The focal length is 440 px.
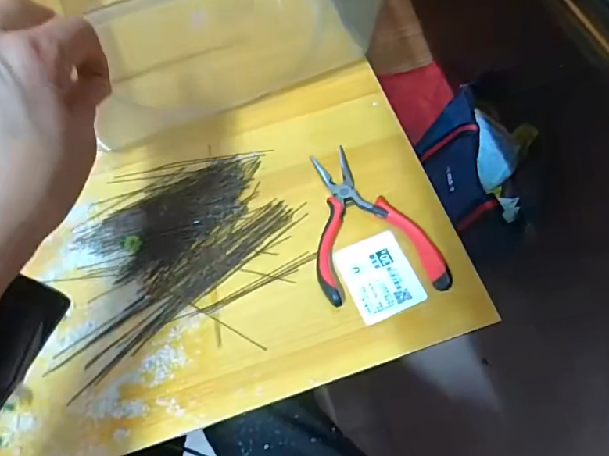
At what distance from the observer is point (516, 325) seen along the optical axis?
0.774 metres

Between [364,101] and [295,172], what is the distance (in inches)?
3.56

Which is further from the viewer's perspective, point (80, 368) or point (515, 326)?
point (515, 326)

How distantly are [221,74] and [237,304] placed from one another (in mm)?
221

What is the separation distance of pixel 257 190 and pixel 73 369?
186 millimetres

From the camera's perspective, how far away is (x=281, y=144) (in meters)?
0.381

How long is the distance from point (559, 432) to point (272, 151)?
71.7 cm

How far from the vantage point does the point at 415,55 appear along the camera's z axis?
0.971 m

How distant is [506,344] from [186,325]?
649 mm

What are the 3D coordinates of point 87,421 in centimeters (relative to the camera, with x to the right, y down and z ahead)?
(-14.4, 12.9, 29.4)

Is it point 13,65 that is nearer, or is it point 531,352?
point 13,65

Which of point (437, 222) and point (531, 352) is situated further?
point (531, 352)

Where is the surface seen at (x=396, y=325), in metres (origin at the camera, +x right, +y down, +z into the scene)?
(0.066, 0.070, 0.315)

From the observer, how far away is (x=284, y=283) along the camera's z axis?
330 mm

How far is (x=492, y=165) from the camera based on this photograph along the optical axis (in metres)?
0.785

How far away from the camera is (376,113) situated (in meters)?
0.383

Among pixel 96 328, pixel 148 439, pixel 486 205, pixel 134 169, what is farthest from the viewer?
pixel 486 205

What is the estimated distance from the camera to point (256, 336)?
0.316 meters

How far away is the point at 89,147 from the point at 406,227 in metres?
0.218

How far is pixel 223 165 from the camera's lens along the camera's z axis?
372 mm

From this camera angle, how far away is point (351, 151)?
37.4cm

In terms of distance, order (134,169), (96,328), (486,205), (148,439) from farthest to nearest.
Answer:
(486,205) > (134,169) > (96,328) > (148,439)

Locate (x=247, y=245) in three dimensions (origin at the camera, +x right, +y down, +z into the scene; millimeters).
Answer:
(-44, 14, 344)
